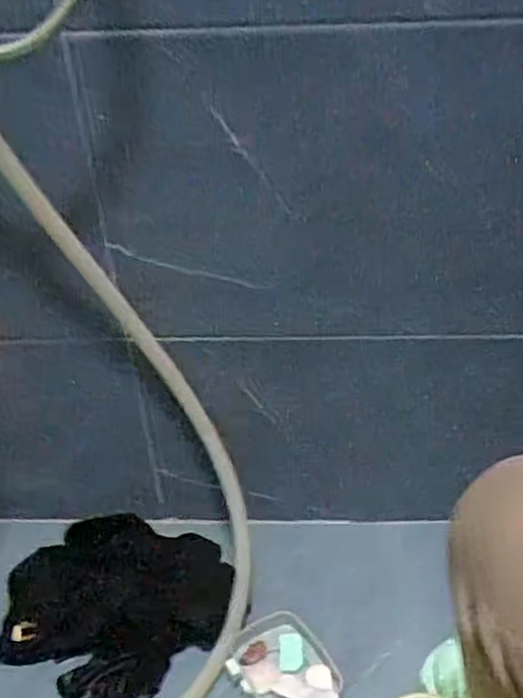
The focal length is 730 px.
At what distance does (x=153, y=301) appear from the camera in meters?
0.81

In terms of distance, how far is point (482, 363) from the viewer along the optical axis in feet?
2.72

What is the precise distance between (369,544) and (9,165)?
61.2 centimetres

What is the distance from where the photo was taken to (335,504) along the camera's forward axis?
96.5 cm

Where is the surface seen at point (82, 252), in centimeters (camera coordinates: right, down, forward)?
(-17.8, -9.4, 76.2)

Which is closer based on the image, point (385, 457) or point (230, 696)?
point (230, 696)

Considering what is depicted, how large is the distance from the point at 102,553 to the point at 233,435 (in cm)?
21.2

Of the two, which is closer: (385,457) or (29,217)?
(29,217)

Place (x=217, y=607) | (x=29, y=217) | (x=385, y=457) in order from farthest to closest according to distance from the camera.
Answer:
(x=385, y=457) → (x=217, y=607) → (x=29, y=217)

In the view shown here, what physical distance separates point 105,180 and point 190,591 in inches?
18.22

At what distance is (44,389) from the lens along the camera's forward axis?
0.91 meters

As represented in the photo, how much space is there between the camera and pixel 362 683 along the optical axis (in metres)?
0.76

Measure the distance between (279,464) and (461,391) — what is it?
252 mm

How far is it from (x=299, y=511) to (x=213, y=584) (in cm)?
18.0

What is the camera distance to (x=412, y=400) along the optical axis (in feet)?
2.85

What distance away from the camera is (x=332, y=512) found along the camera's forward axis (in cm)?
97.1

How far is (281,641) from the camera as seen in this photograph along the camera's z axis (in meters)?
0.79

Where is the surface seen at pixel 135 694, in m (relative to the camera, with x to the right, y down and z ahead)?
(-0.138, 0.377, 0.775)

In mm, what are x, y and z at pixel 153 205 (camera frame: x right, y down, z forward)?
(-107, -143, 765)

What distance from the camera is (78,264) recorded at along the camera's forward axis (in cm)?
77.0

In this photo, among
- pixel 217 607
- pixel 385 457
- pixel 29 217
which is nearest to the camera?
pixel 29 217

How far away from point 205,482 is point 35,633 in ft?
0.91

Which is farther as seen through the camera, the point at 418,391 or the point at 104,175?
the point at 418,391
